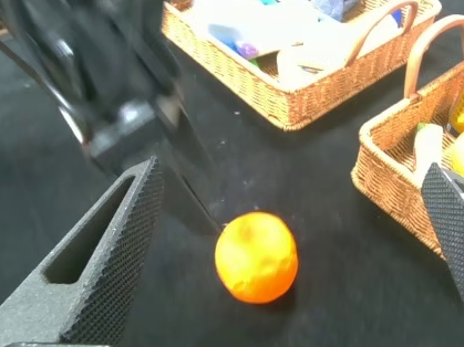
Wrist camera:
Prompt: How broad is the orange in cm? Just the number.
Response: 7.0

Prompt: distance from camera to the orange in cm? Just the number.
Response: 29.1

